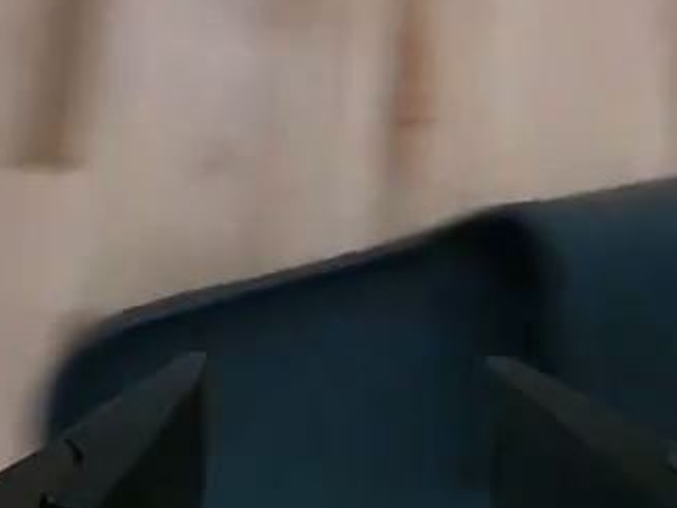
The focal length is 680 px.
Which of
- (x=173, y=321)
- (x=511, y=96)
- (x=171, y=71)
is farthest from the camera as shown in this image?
(x=511, y=96)

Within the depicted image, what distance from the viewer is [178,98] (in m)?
0.227

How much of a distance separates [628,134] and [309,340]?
0.146 metres

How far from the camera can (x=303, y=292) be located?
212 millimetres

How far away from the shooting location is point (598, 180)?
25.6 cm

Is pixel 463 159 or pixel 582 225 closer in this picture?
pixel 582 225

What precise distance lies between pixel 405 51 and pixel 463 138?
3.7 cm

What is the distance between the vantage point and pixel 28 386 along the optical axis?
0.703 ft

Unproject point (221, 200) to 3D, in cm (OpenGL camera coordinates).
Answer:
(-4.0, 1.8, -22.9)

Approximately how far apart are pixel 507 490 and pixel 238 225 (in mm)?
154

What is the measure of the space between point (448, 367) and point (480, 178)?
73 mm

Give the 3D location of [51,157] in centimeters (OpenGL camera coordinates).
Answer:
(-9.5, 3.2, -21.8)

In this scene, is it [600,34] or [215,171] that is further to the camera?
[600,34]

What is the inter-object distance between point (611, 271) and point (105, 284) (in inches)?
6.23

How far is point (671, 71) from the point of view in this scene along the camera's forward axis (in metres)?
0.263

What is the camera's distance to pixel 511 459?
0.091 meters

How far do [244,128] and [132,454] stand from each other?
0.174 m

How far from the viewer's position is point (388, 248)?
22.6 cm

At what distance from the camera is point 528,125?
0.824 ft

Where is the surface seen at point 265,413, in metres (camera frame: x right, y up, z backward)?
(-0.022, -0.048, -0.202)

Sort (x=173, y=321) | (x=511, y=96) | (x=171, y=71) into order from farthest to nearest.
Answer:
(x=511, y=96) > (x=171, y=71) > (x=173, y=321)

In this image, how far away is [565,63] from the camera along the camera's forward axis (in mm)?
255
